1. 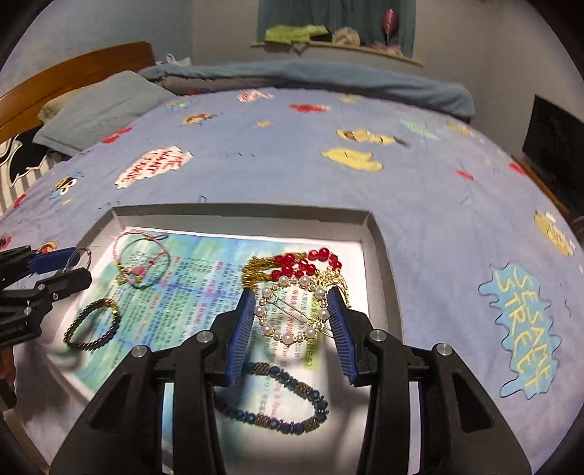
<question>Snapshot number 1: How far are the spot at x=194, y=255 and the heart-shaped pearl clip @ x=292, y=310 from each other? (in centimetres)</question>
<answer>~11.1 cm</answer>
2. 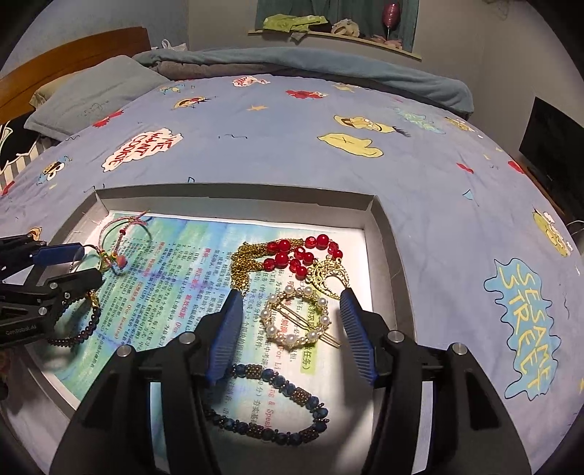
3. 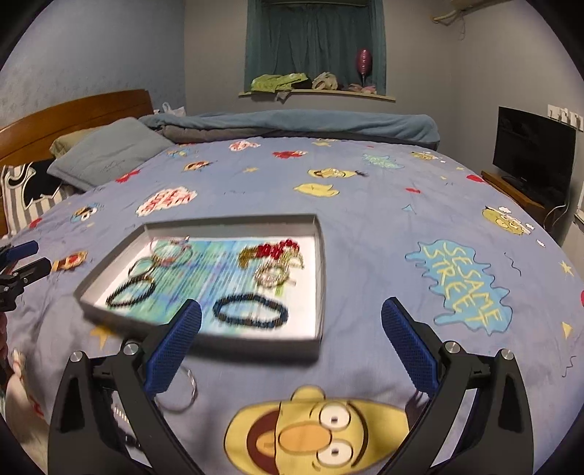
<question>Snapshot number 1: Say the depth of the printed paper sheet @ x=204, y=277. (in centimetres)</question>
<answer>~17.6 cm</answer>
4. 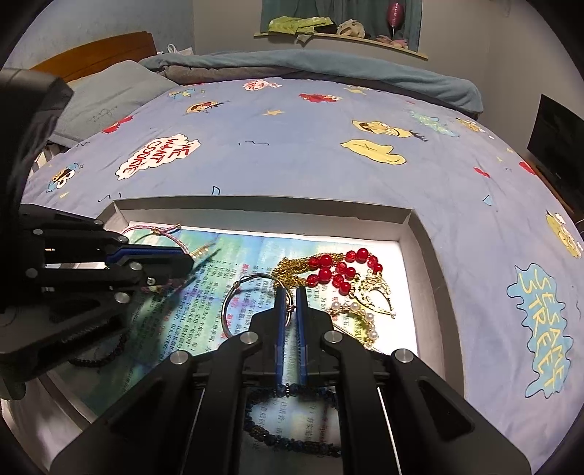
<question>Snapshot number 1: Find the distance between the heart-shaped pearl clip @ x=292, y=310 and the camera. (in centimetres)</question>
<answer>~13.6 cm</answer>
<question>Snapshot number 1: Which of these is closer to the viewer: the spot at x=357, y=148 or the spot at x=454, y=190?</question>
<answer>the spot at x=454, y=190</answer>
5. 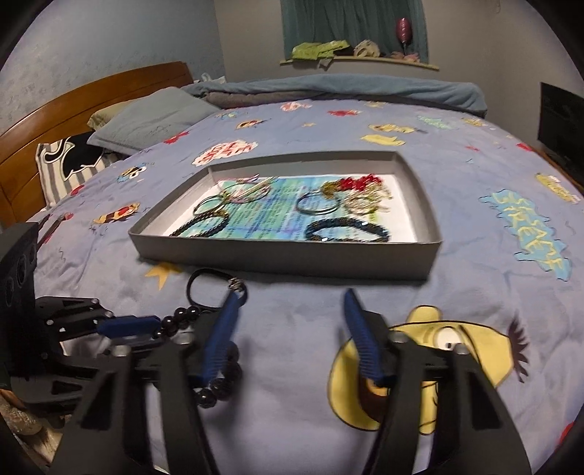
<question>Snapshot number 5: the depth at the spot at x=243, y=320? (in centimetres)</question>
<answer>~15.5 cm</answer>
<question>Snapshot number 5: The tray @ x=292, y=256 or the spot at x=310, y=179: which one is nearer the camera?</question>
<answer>the tray @ x=292, y=256</answer>
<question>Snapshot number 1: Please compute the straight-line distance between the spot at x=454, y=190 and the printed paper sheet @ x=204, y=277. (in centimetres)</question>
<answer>~35.9 cm</answer>
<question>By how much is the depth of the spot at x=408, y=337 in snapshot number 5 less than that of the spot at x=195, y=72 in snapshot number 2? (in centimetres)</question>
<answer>74.2 cm</answer>
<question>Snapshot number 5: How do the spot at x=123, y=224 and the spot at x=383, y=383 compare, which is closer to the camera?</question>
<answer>the spot at x=383, y=383</answer>
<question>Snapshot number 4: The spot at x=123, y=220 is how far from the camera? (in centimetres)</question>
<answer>~20.3 cm</answer>
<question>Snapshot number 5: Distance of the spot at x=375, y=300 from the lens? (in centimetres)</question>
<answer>~14.1 cm</answer>
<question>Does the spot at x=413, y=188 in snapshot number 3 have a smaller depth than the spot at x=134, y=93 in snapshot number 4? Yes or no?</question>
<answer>yes</answer>
